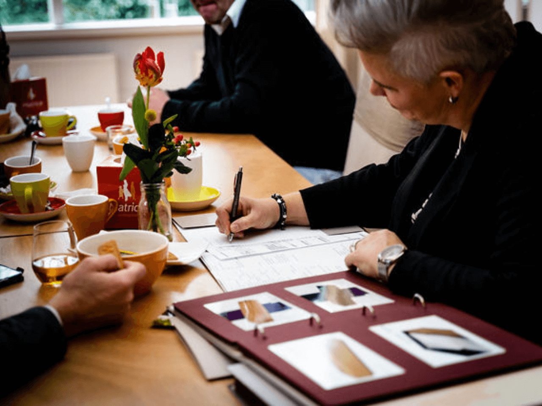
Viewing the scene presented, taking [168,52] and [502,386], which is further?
[168,52]

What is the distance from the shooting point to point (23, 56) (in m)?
4.13

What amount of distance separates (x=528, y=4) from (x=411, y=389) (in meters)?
1.98

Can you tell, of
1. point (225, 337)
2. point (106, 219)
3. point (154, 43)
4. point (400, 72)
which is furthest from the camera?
point (154, 43)

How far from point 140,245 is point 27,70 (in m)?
1.91

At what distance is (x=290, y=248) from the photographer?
3.92ft

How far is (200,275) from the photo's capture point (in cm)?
107

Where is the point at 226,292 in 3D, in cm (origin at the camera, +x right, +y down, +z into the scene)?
(-7, 13, 95)

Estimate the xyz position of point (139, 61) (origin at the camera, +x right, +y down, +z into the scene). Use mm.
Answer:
(-232, -251, 1146)

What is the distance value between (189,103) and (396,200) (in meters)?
1.18

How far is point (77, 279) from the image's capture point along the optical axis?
875mm

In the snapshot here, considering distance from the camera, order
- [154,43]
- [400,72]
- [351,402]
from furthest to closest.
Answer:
[154,43], [400,72], [351,402]

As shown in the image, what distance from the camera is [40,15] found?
4.27 m

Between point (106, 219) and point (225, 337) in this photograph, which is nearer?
point (225, 337)

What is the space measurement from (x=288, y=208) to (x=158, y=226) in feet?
1.00

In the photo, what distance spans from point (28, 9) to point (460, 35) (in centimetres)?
388

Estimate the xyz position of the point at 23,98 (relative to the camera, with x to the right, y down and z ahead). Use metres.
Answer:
(-0.93, -0.39, 2.44)

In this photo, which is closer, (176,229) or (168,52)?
(176,229)

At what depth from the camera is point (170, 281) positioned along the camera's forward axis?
1.06 m

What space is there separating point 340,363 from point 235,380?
12 cm

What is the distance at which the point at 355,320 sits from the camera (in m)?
0.83

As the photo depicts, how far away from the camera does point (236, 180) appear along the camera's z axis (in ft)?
4.31

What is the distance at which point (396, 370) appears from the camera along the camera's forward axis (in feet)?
2.32
